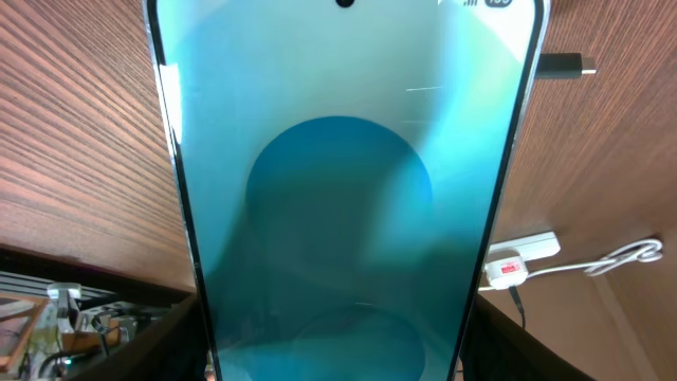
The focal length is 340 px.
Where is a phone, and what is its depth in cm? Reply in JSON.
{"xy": [344, 102], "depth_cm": 6.5}
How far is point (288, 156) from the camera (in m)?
0.071
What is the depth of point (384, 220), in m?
0.077
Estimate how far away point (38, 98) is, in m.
0.159
